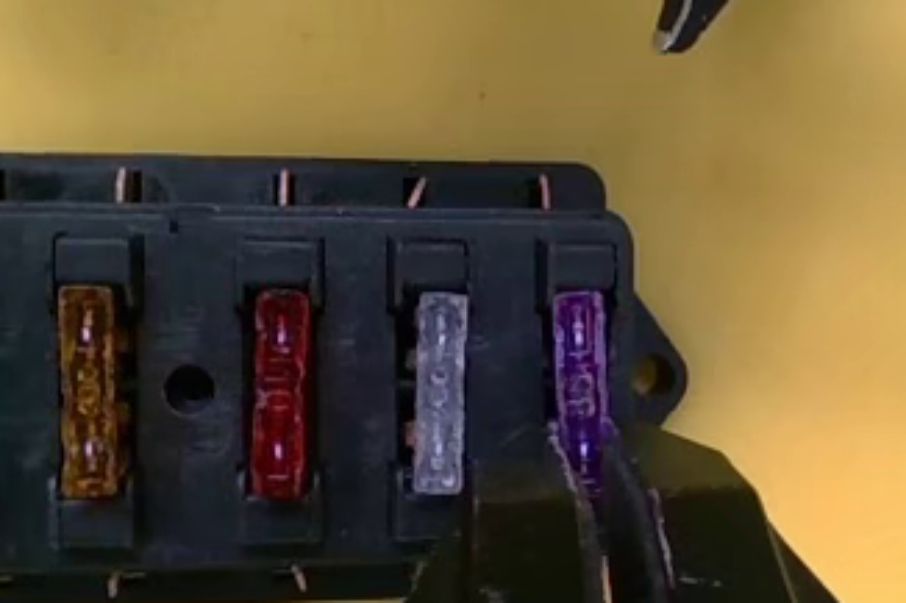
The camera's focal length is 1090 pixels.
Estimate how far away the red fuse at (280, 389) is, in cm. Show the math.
Real size ≈ 2.2 cm
Edges: (277, 499), (283, 290)
Apparent size = √((283 − 277)² + (499 − 290)²) = 209 px
Depth = focal length × real size / apparent size = 1090 × 2.2 / 209 = 11.5 cm
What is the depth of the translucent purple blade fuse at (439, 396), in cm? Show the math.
Real size ≈ 2.1 cm
Edges: (436, 493), (444, 294)
Apparent size = √((444 − 436)² + (493 − 294)²) = 199 px
Depth = focal length × real size / apparent size = 1090 × 2.1 / 199 = 11.5 cm
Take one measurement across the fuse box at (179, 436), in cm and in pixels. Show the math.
Real size ≈ 5.1 cm
Edges: (179, 157), (179, 601)
Apparent size = 601 − 157 = 444 px
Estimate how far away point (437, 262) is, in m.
0.11
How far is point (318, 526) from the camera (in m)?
0.11
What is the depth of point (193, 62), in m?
0.13
